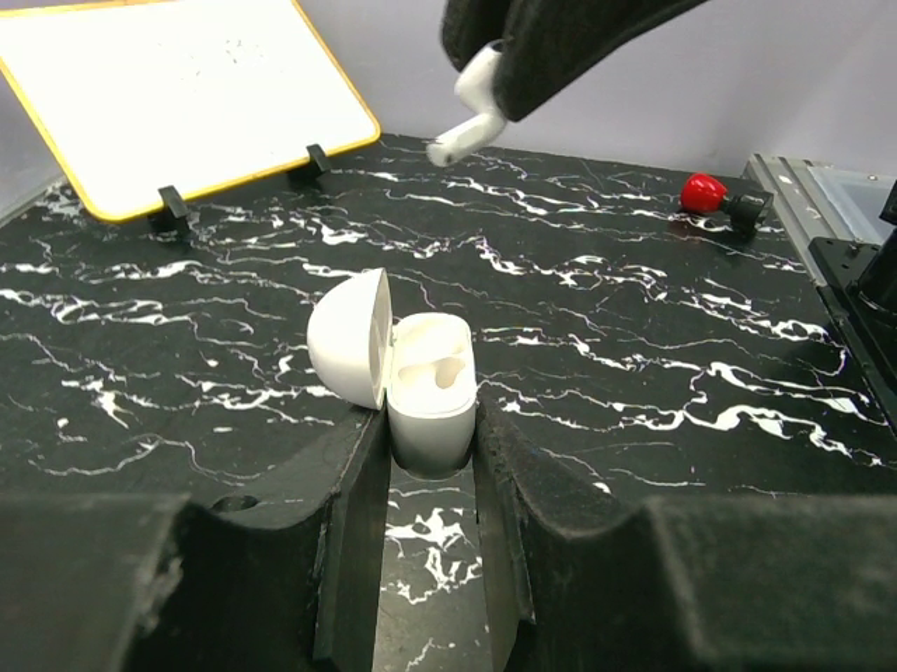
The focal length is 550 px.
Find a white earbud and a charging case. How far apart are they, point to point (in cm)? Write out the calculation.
White earbud: at (478, 132), depth ≈ 11.8 cm
Charging case: at (412, 367), depth ≈ 12.9 cm
Gap in the image plane ≈ 5.3 cm
Depth gap = 12.9 - 11.8 = 1.1 cm
Total distance = √(gap in the image plane² + depth gap²) = √(5.3² + 1.1²) = 5.4 cm
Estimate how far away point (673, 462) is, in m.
0.32
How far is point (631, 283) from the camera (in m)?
0.46
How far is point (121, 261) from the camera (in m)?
0.44
